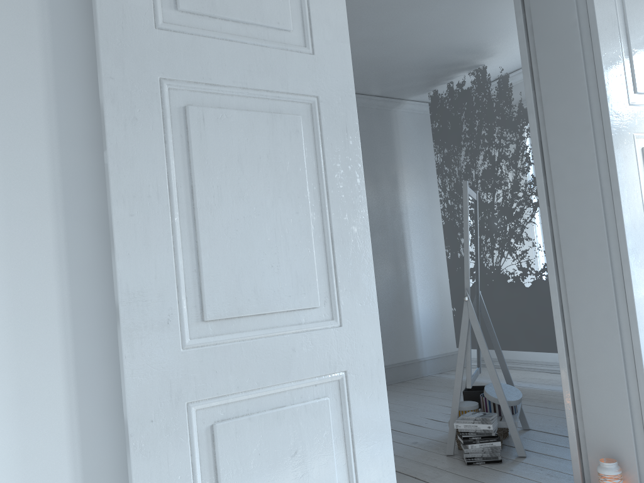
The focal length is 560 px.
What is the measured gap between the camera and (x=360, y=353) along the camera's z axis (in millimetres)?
1451

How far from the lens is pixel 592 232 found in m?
2.32

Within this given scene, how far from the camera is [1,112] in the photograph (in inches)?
44.6

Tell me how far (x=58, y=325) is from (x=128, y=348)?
152mm

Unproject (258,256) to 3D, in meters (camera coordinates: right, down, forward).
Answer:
(-0.15, 0.01, 1.33)

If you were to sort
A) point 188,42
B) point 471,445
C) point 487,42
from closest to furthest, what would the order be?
point 188,42 → point 471,445 → point 487,42

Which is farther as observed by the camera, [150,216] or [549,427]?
[549,427]

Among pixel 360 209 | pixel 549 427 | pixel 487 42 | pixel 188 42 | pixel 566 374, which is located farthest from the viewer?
pixel 487 42

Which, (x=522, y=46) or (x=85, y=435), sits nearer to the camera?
(x=85, y=435)

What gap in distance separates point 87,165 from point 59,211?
0.12 meters

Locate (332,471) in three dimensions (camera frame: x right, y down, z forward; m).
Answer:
(0.03, 0.54, 1.37)

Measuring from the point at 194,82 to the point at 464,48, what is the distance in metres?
3.80

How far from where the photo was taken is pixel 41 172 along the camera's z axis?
116 cm

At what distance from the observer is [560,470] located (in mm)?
2684

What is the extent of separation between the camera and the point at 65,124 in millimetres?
1197

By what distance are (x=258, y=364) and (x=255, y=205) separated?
14.8 inches

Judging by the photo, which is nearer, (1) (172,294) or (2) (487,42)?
(1) (172,294)

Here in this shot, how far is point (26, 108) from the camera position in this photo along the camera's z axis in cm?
116

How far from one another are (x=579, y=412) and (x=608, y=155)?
110cm

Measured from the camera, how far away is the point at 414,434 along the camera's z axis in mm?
3536

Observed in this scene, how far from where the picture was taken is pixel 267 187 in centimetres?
136

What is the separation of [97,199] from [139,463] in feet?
1.85

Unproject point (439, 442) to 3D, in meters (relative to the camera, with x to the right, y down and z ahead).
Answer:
(0.70, 1.13, 3.32)
